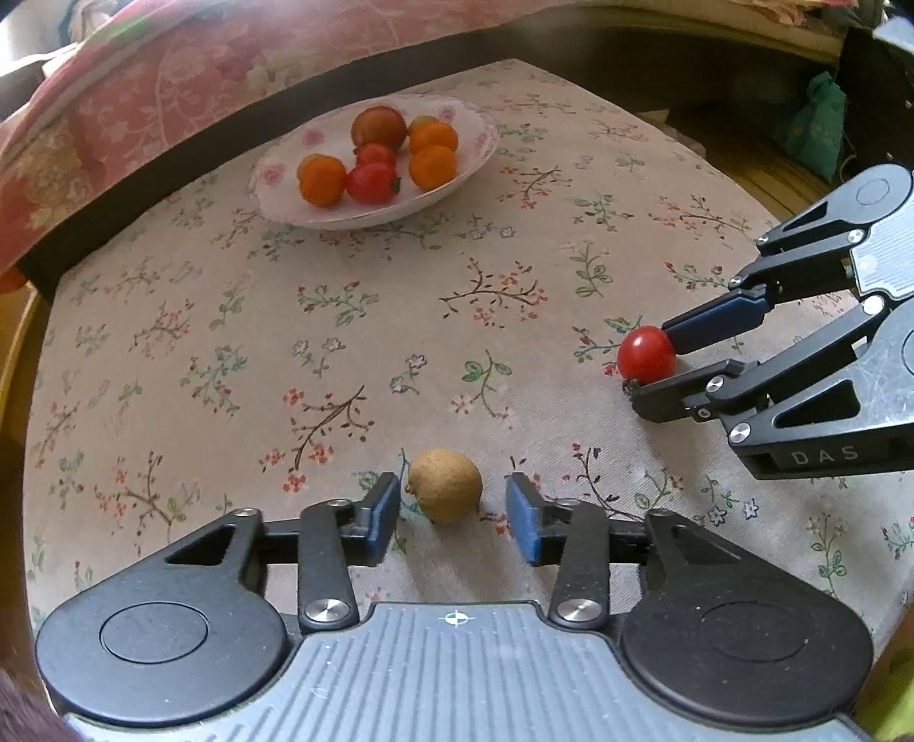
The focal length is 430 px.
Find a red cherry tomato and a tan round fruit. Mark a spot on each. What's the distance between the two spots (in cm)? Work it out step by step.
Red cherry tomato: at (646, 354), depth ≈ 17.1 cm
Tan round fruit: at (446, 486), depth ≈ 15.3 cm
Difference in the image plane ≈ 9.9 cm
Depth difference = 17.1 - 15.3 = 1.8 cm
Distance = √(difference in the image plane² + depth difference²) = √(9.9² + 1.8²) = 10.1 cm
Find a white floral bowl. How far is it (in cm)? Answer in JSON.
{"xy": [274, 170], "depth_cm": 27.8}
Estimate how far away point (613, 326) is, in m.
0.206
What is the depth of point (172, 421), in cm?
20.0
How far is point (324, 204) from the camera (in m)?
0.260
